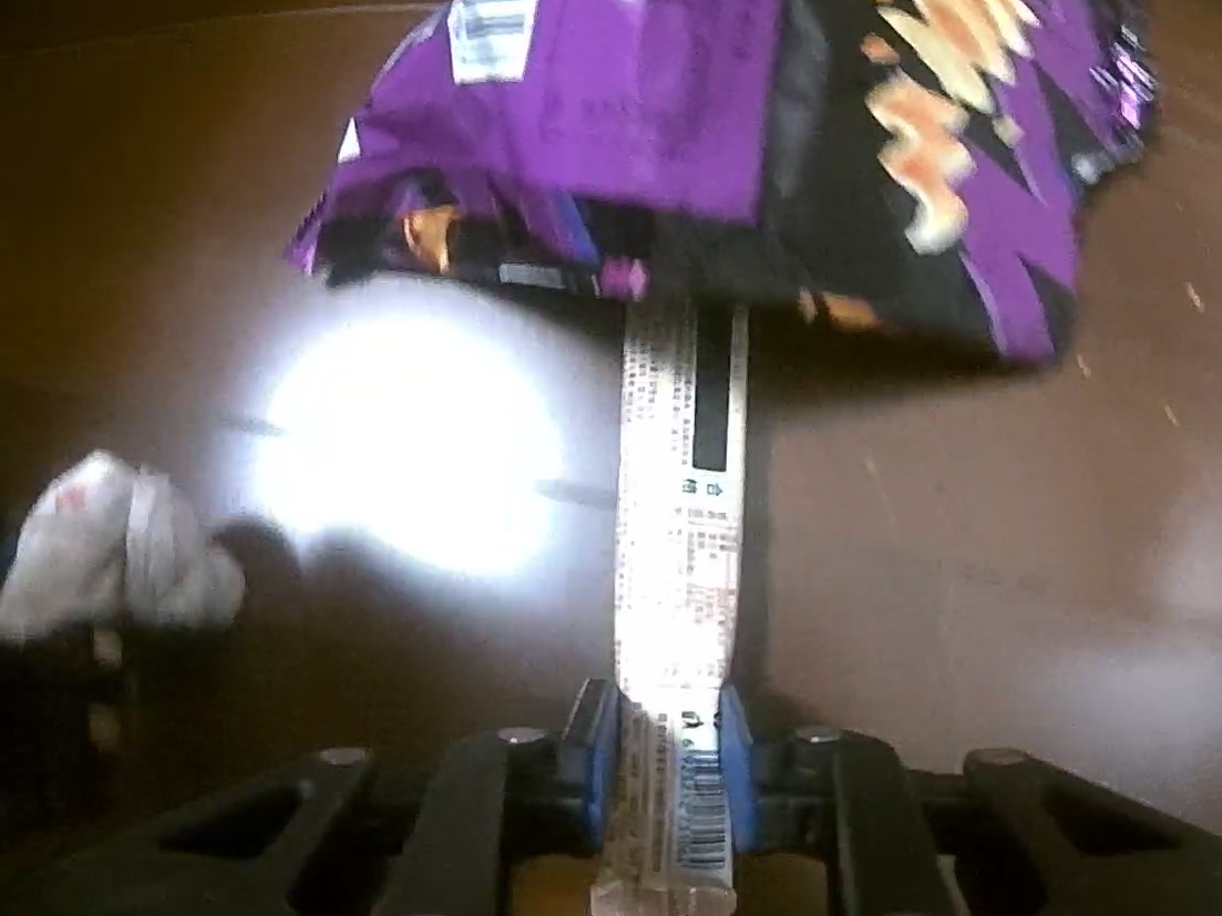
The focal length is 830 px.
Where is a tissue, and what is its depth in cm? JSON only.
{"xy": [114, 552], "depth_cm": 14.1}
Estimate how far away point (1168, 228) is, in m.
0.187
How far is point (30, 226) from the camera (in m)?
0.213
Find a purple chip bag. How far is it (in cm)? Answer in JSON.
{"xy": [780, 51], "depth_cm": 12.9}
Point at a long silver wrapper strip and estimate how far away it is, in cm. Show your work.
Location: (678, 507)
Edge pixels: (613, 613), (736, 615)
Size in pixels = √((736 − 613)² + (615 − 613)²) = 123 px
Physical size ≈ 2.1 cm
Depth = focal length × physical size ÷ size in pixels = 830 × 2.1 ÷ 123 = 14.2 cm
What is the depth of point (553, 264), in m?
0.141
